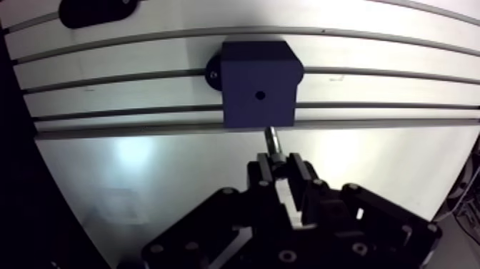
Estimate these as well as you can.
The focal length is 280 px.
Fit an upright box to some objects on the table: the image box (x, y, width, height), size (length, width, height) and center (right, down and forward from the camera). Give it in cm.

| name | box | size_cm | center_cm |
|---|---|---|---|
| black plastic part | [221, 39, 83, 89] | [7.9, 7.7, 6.9] | [2.0, -6.0, 29.4] |

